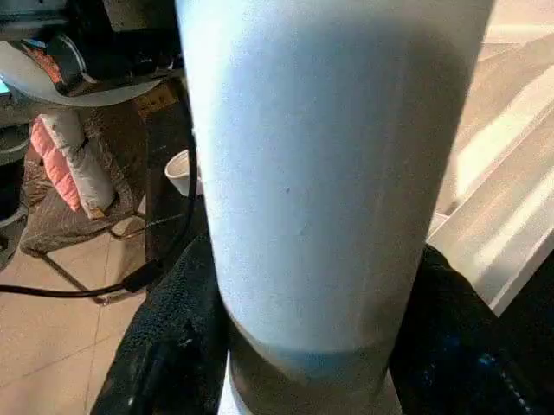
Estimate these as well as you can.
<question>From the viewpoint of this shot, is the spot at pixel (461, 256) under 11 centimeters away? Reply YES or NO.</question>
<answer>NO</answer>
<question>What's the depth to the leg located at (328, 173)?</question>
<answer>about 4.8 centimeters</answer>
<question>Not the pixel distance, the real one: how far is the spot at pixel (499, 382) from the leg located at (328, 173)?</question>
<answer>about 4.4 centimeters</answer>
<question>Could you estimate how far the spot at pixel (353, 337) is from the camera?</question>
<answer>about 6.6 centimeters</answer>
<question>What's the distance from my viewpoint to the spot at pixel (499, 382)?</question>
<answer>about 5.4 centimeters</answer>
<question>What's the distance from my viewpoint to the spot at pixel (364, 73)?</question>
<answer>about 4.1 centimeters</answer>
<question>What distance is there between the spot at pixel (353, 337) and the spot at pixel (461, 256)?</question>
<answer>about 20.0 centimeters</answer>
